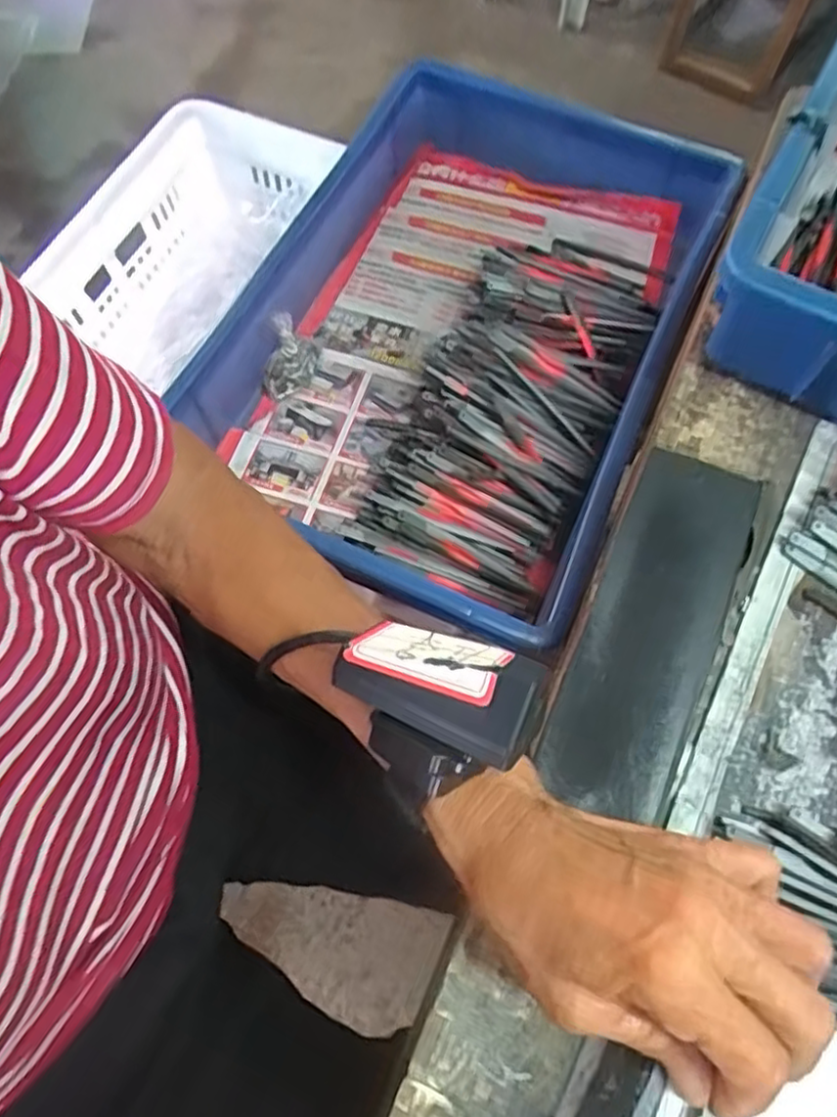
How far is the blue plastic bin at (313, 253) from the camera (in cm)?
50.4
